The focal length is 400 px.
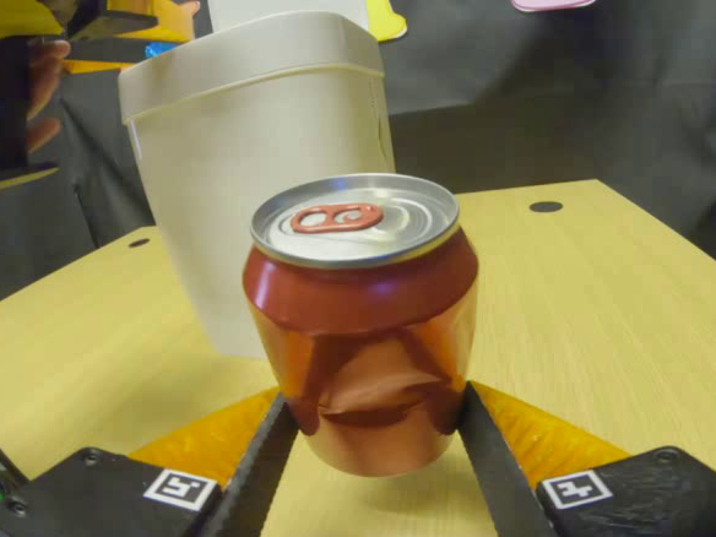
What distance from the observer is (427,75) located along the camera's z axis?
614mm

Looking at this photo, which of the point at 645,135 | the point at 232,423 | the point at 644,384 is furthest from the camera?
the point at 645,135

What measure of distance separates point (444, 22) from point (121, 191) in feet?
3.201

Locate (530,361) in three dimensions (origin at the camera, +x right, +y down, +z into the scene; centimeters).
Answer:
(12.6, 8.2, 26.6)

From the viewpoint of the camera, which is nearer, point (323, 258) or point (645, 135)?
point (323, 258)

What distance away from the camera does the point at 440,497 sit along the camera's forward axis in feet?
0.582

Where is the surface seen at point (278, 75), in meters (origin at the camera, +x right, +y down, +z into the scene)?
(-0.053, -0.139, 0.221)

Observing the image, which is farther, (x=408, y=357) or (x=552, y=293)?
(x=552, y=293)

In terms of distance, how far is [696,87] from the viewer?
426 mm

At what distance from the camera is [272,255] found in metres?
0.089

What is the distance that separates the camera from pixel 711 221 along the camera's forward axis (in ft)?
1.744

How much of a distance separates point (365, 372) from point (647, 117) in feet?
2.426

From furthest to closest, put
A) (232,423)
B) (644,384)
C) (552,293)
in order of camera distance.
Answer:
(552,293) > (644,384) > (232,423)

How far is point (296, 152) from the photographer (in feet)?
0.824

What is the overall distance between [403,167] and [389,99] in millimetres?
149

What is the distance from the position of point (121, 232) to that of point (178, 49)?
101.8 centimetres

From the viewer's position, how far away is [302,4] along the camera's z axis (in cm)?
33.3

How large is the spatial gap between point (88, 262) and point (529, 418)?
0.930 m

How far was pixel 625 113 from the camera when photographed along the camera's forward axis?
52.7 centimetres

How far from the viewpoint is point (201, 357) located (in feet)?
1.162

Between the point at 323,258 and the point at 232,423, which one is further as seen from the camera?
the point at 232,423

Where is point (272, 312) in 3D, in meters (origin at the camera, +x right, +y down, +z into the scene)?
(-0.020, 0.012, 0.091)

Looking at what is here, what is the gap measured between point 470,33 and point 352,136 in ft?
1.643
